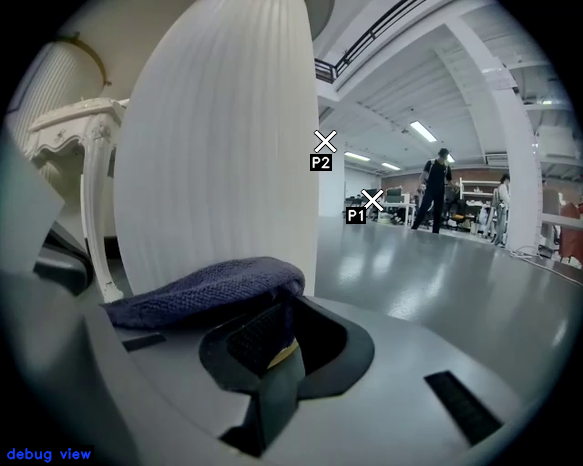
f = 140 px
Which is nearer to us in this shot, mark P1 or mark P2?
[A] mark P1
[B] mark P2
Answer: [B] mark P2
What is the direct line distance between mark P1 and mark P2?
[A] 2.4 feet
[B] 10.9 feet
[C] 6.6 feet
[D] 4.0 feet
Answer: [B] 10.9 feet
